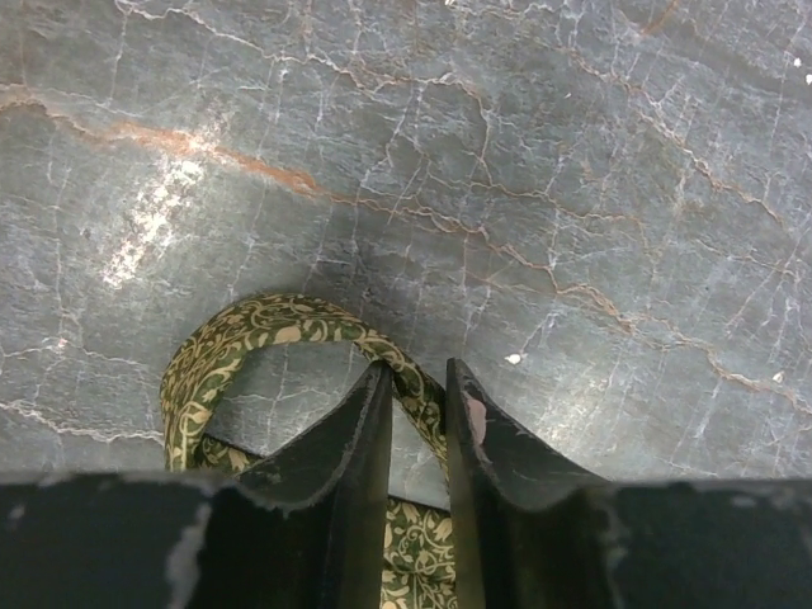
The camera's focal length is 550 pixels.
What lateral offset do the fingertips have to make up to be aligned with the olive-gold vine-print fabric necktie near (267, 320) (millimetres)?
38 millimetres left.

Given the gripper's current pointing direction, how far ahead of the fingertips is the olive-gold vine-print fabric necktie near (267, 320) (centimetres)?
0.5 centimetres.

